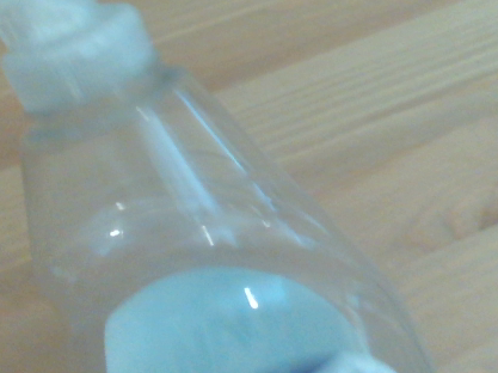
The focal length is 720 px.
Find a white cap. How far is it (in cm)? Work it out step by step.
Position in the image: (67, 41)
Endpoints: (2, 61), (135, 8)
Apparent span = √((135 - 2)² + (61 - 8)²) = 143 px
True span ≈ 6.9 cm
Depth = focal length · true span / apparent span = 720 · 6.9 / 143 = 34.7 cm
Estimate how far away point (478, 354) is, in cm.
30.1
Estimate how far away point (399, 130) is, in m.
0.342
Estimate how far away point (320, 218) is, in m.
0.320
